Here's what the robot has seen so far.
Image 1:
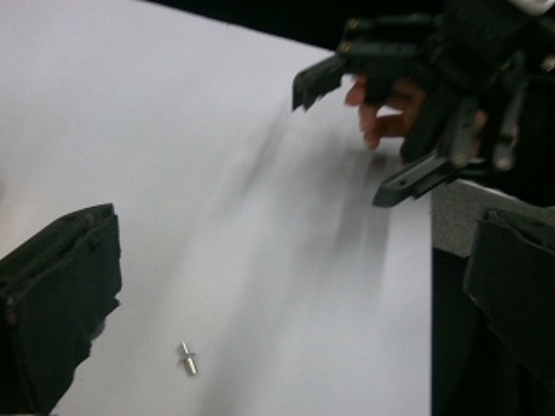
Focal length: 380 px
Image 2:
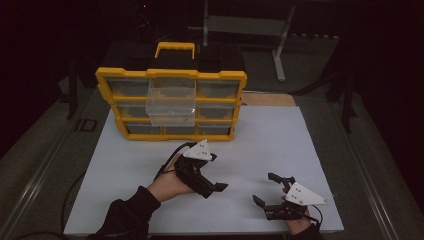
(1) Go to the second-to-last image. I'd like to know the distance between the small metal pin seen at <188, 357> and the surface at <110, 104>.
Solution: Approximately 23.5 cm
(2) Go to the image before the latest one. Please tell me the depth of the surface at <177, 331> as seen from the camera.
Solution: Approximately 22.6 cm
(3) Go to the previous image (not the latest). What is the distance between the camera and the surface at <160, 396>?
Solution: Approximately 20.4 cm
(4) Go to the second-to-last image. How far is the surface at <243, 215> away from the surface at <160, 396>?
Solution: Approximately 13.4 cm
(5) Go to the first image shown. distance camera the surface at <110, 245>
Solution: Approximately 8.6 cm
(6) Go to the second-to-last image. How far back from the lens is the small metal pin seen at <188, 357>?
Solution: Approximately 21.7 cm
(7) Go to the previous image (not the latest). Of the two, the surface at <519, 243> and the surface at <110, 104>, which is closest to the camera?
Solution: The surface at <519, 243>
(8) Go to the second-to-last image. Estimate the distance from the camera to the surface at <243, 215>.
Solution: Approximately 28.6 cm
